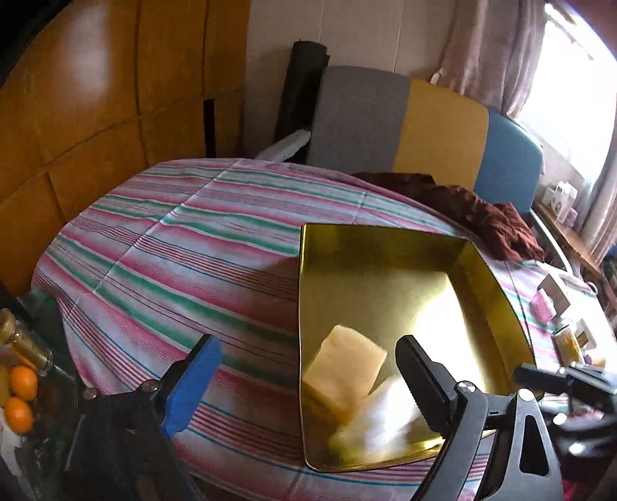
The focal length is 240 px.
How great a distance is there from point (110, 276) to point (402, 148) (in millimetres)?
1031

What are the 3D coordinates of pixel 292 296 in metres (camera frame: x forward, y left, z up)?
(0.284, 0.018, -0.033)

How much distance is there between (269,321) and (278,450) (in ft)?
0.458

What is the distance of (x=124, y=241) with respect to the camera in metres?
0.326

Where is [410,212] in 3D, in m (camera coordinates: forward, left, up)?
(0.455, -0.219, 0.122)

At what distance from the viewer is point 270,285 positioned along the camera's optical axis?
294mm

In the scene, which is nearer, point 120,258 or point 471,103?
point 120,258

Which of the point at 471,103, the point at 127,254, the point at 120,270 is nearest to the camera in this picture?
the point at 120,270

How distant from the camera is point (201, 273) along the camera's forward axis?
0.973 ft

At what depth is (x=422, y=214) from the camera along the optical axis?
0.457 metres

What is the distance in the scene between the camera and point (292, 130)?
978 millimetres

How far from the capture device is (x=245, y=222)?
0.381 metres

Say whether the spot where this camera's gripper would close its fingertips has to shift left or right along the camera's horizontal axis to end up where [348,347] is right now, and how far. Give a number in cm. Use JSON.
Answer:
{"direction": "right", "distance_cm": 3.6}

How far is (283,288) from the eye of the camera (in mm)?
293

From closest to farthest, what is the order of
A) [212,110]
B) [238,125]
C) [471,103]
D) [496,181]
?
[471,103]
[496,181]
[212,110]
[238,125]

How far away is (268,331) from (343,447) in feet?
0.478

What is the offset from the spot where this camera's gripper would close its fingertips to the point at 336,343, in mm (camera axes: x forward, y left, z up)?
(68, -26, -30)

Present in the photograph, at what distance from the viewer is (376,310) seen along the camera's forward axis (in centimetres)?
27.6

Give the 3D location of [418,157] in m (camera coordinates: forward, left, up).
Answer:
(0.825, -0.465, 0.469)

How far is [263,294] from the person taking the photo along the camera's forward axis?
28.3 centimetres

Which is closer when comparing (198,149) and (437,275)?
(437,275)

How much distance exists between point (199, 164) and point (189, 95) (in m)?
0.511

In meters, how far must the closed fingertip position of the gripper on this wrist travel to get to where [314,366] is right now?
0.071

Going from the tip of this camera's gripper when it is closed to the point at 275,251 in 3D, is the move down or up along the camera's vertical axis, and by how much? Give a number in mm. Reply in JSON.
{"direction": "up", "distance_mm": 61}

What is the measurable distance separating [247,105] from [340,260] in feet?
4.289

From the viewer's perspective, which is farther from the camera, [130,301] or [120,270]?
[120,270]

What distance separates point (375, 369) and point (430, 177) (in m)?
0.602
